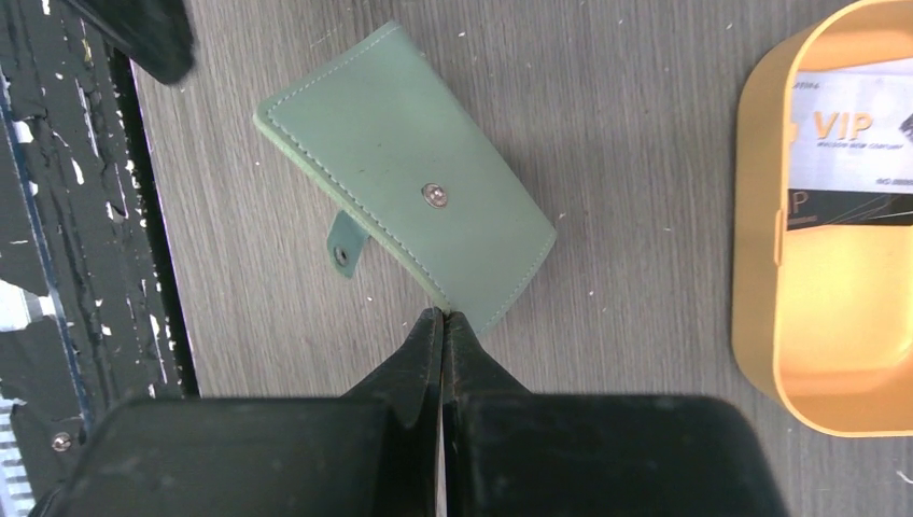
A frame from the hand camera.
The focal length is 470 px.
(1) For someone facing the lens head-on, which arm, left or right, would have to reach across their body to touch the orange oval dish at (759, 323)?
Solution: right
(2) To group a napkin with the credit cards at (851, 151), which side of the photo, left or right, should it be placed on?
Solution: right
(3) Suppose a robot must pull the orange oval dish at (759, 323), not push it, so it lines up with the image centre. Which side of the orange oval dish at (759, 323) should the gripper hold, left or right?
Solution: left
